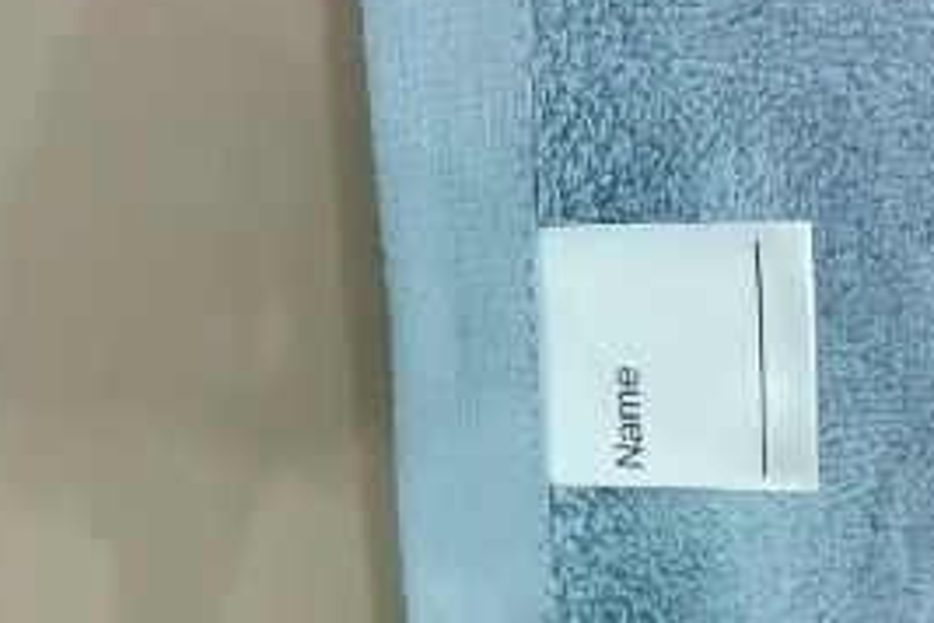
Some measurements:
1 cm wide hole, the small white label near x=680, y=323 pass or not
Write 1 for yes and 0 for no. Answer: 0
